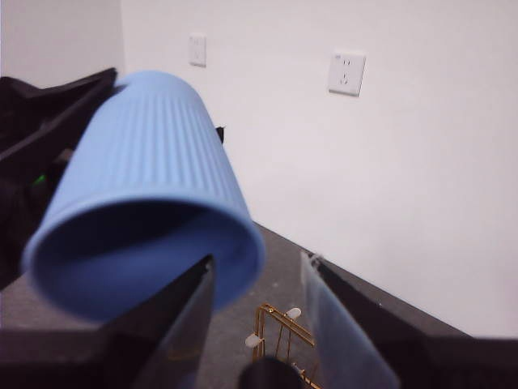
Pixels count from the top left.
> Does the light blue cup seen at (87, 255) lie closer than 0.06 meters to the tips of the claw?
no
